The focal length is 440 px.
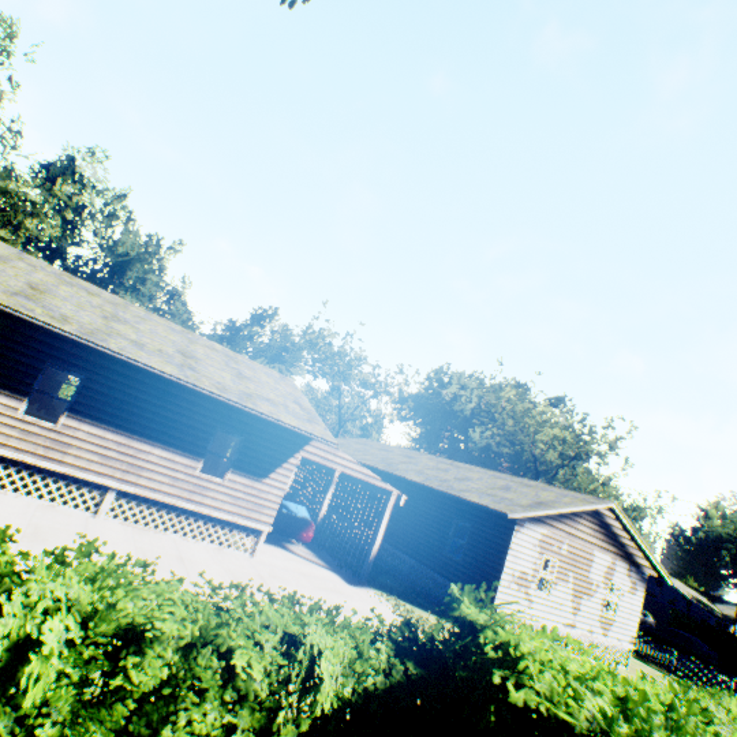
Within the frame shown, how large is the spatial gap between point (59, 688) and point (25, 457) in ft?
34.3

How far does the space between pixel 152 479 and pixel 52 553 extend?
938 cm

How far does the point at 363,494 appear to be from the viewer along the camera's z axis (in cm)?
2597

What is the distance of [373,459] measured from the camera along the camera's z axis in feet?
86.9

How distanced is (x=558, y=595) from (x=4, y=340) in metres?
21.6

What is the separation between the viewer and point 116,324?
13494mm

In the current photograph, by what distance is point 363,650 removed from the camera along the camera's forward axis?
475 cm

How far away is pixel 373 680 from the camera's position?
4.63 m

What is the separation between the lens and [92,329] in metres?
11.8

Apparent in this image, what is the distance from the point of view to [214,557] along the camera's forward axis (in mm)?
13049

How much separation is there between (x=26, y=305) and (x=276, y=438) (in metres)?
8.09

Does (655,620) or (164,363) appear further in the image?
(655,620)

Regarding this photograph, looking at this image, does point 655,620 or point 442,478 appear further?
point 655,620

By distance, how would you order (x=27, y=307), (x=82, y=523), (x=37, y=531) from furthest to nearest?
(x=82, y=523) > (x=27, y=307) > (x=37, y=531)

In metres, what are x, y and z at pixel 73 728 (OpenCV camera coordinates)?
(-2.27, 2.75, 3.28)

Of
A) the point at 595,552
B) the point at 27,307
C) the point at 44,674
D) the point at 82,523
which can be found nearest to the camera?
the point at 44,674

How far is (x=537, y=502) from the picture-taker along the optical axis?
725 inches

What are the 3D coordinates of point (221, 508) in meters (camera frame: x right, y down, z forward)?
(-4.78, 4.53, 14.01)

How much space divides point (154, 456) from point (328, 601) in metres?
6.84

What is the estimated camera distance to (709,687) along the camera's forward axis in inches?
920

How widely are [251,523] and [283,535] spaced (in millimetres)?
4542

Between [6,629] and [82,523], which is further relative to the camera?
[82,523]

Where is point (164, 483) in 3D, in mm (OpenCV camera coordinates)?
(-6256, 3525, 13102)
